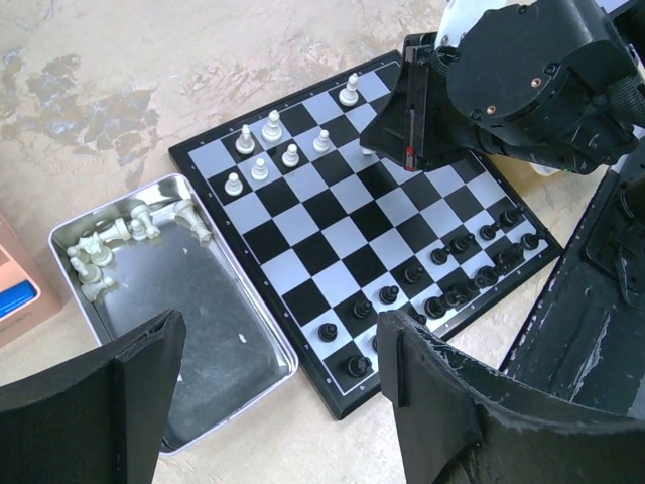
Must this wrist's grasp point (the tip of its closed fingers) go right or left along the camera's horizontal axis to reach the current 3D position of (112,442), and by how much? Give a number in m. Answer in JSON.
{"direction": "left", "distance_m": 0.032}

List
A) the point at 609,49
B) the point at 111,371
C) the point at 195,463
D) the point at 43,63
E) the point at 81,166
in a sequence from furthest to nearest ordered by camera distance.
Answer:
1. the point at 43,63
2. the point at 81,166
3. the point at 195,463
4. the point at 609,49
5. the point at 111,371

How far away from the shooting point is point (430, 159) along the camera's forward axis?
339 millimetres

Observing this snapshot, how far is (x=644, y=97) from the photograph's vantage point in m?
0.224

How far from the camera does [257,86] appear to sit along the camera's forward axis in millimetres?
462

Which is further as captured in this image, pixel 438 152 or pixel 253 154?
pixel 253 154

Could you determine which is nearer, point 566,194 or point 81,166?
point 81,166

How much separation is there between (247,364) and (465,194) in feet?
0.875

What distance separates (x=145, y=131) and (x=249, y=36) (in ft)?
0.546

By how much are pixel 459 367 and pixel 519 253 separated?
0.342 m

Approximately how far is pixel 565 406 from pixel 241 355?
12.27 inches

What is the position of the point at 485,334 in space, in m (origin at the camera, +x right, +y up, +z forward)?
(0.151, -0.086, 0.405)

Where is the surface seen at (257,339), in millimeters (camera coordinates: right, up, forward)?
(-55, -82, 363)

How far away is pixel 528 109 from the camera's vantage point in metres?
0.205

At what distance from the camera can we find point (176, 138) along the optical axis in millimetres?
422

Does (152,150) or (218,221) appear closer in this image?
(218,221)

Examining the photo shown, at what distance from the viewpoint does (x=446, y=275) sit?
0.402m

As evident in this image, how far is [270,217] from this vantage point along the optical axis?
1.284ft

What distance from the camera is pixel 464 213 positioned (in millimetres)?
430

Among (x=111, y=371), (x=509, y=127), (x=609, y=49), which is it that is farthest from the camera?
(x=509, y=127)

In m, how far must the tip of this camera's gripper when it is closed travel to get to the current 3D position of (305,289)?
0.226

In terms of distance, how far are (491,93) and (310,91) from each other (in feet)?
0.889

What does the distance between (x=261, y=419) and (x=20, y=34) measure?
451mm

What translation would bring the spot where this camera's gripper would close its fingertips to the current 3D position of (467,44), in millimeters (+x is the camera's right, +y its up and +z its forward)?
(86, 126, 74)

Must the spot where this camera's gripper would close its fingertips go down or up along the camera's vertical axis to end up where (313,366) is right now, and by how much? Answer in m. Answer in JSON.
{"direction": "down", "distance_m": 0.075}

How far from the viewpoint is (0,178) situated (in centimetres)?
37.6

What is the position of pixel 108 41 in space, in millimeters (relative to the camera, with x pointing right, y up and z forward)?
(-227, 212, 449)
